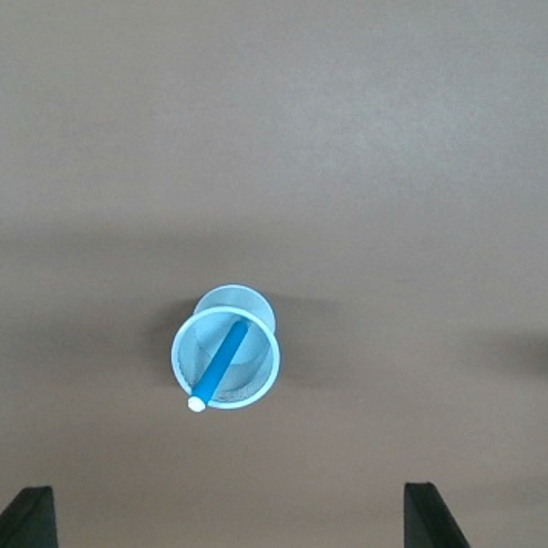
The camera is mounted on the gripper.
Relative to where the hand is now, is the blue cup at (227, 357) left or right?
left
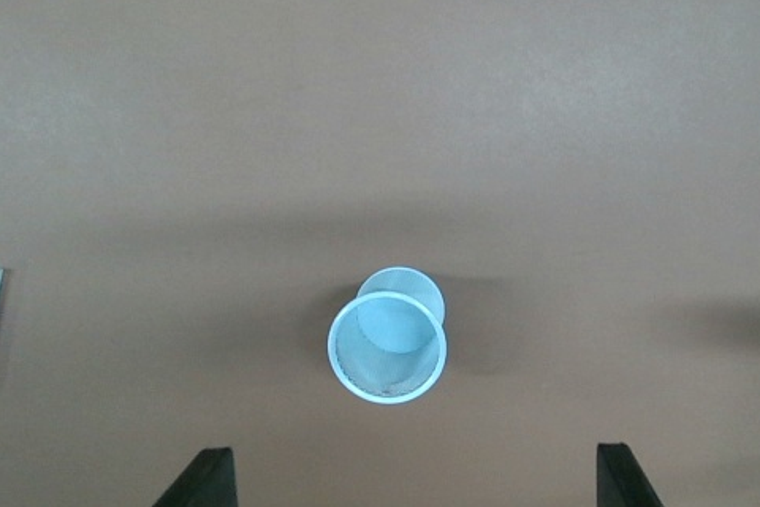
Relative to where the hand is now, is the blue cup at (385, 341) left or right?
left
